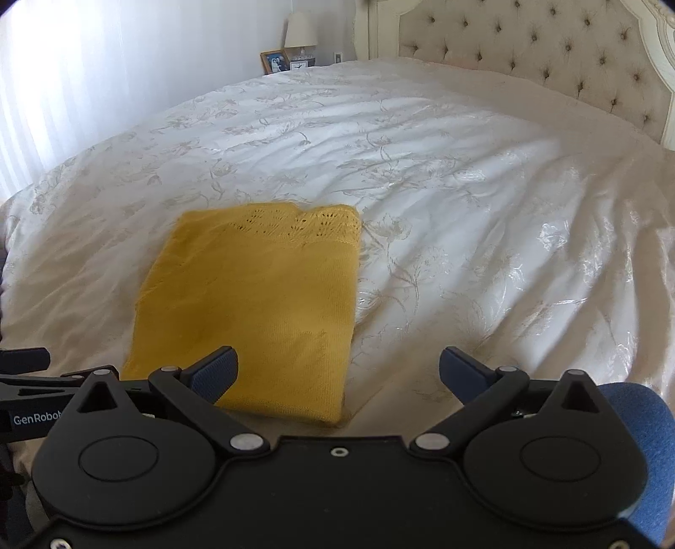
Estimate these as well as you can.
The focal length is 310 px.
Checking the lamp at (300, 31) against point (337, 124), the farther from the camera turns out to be the lamp at (300, 31).
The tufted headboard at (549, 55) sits 79.3cm from the camera.
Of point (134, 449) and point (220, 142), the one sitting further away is point (220, 142).
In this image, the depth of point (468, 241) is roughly 33.9cm.
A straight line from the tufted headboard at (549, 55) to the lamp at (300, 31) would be 127.8cm long.
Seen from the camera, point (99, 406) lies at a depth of 6.7cm.
